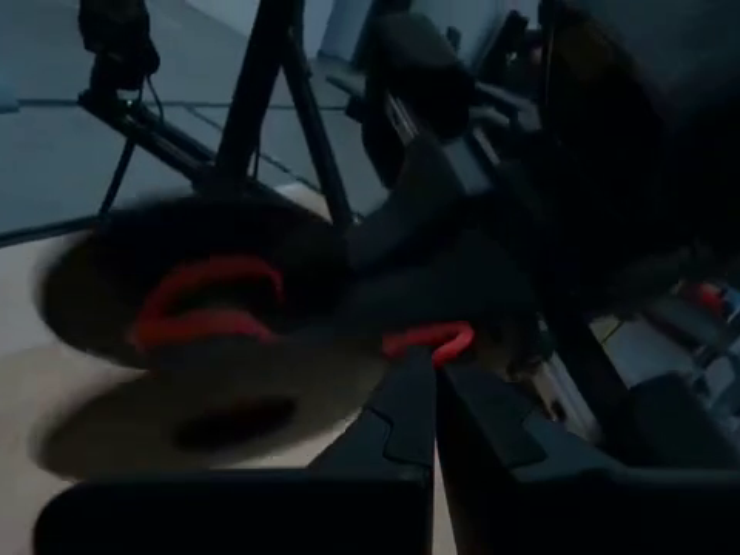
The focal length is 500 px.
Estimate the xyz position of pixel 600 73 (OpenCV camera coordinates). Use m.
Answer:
(0.052, -0.046, 0.111)

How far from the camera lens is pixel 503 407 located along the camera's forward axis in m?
0.071

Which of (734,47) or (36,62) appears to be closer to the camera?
(734,47)

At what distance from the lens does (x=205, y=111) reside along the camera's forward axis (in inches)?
121.34

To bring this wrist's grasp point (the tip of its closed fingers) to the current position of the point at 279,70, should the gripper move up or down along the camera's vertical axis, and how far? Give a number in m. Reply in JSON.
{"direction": "up", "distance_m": 0.263}

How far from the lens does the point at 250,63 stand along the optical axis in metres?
0.589

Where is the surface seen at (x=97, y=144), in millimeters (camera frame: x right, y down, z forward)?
(-1199, -587, 2228)

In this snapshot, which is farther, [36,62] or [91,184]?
[36,62]

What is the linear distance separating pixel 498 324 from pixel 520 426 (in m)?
0.067

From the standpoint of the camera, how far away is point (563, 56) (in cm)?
12.0

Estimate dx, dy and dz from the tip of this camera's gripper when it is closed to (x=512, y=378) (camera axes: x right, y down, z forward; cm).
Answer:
(2.6, 1.0, 3.1)

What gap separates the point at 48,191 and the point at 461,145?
205.3cm

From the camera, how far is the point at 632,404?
4.54 inches

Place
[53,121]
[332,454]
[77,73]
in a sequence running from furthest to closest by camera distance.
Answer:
[77,73]
[53,121]
[332,454]

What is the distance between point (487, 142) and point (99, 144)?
247.9 centimetres

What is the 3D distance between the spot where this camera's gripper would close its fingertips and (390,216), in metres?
0.055

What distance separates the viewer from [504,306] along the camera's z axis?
12.6cm

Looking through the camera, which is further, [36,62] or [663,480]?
[36,62]

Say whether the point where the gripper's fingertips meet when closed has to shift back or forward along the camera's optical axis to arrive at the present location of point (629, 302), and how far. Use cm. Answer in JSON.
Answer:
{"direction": "forward", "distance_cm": 3.3}

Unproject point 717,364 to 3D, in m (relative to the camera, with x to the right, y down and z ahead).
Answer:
(1.837, 0.461, 2.547)

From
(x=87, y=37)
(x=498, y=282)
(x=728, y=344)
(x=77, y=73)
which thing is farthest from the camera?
(x=77, y=73)

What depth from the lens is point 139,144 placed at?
716mm

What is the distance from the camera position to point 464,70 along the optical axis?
0.170 metres

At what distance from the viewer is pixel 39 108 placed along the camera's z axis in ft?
7.527

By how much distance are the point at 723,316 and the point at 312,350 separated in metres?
3.186

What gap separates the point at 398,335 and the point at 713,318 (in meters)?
3.133

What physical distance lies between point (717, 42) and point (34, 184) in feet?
7.108
